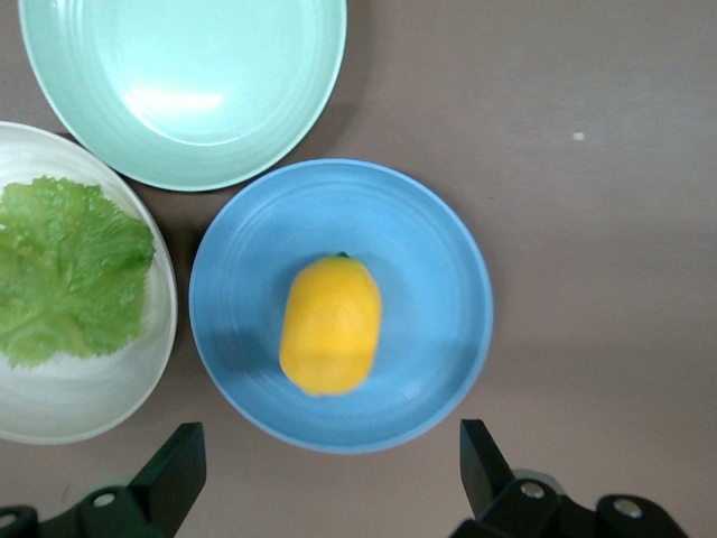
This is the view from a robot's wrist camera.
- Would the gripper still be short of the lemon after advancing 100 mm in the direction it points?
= No
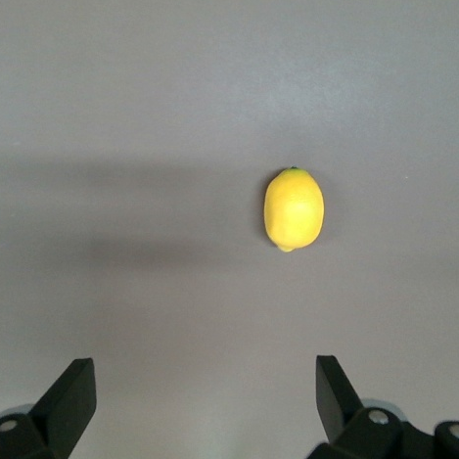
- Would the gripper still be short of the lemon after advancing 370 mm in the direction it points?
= No
